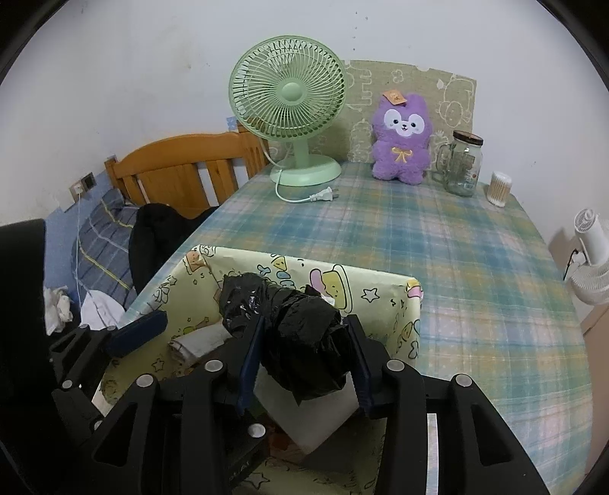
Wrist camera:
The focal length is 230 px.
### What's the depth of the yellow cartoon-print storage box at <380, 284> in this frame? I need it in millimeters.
158

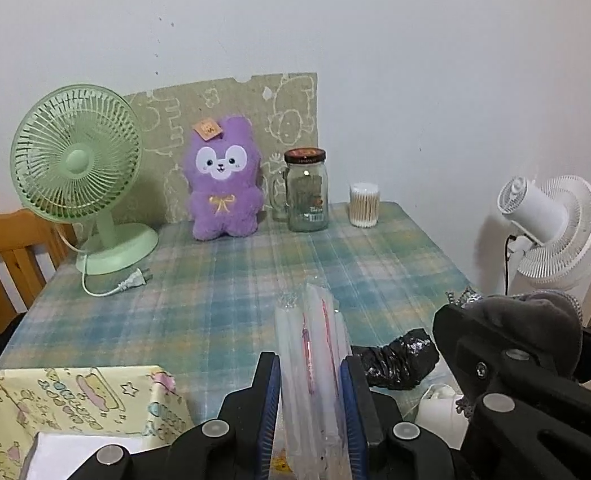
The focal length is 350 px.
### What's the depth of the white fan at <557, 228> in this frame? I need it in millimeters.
596

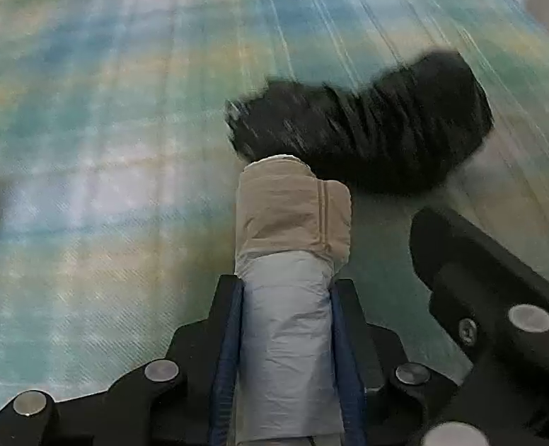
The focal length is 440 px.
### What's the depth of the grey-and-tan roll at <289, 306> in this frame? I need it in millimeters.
109

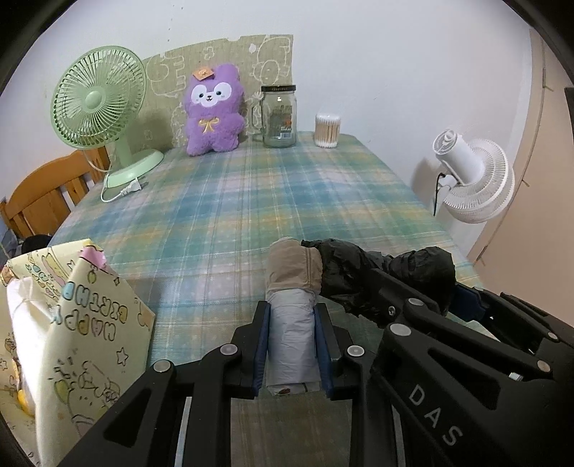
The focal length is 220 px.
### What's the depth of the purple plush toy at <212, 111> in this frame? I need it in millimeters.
369

